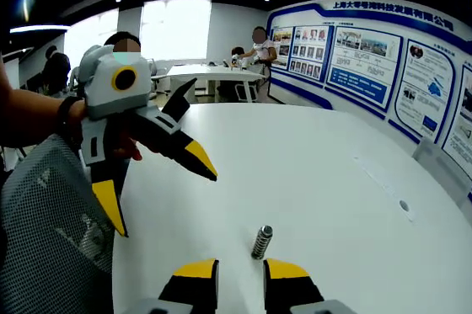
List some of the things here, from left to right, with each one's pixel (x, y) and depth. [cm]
- gray mesh chair: [155, 78], 317.4 cm
- white desk: [179, 75], 168.4 cm
- gray mesh chair: [239, 89], 219.1 cm
- metal spring: [264, 236], 17.5 cm
- blue white poster board: [281, 37], 301.7 cm
- blue white poster board: [308, 54], 251.8 cm

